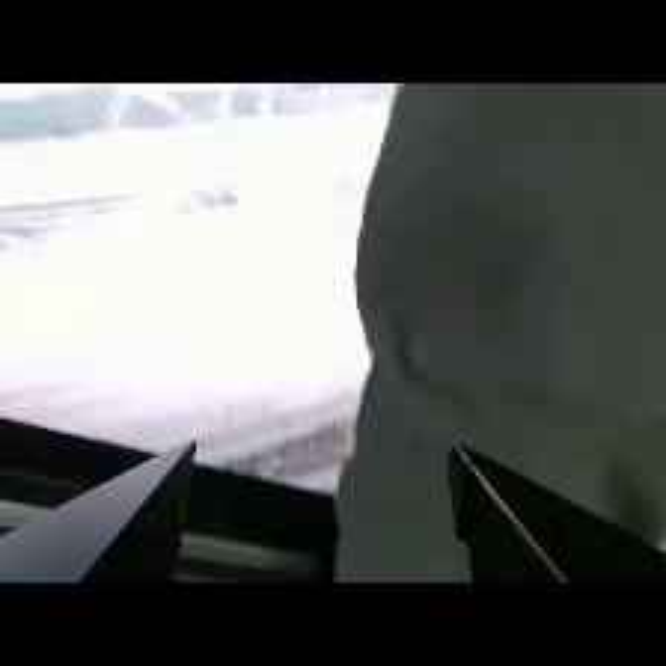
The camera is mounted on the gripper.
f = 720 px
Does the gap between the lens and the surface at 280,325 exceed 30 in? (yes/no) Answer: No.
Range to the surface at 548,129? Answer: 0.291 m.
